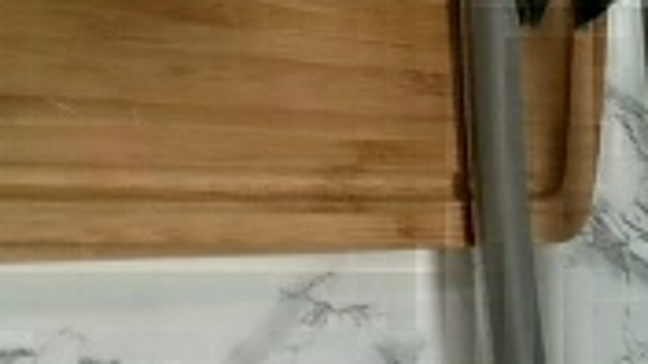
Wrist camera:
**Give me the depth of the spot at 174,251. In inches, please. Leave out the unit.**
11.8

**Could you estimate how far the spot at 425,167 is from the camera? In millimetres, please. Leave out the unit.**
344

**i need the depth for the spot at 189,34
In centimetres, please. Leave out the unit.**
30.6

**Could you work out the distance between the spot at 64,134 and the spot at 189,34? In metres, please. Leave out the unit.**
0.045

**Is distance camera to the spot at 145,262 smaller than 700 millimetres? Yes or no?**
yes

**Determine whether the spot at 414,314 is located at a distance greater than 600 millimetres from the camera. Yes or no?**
no

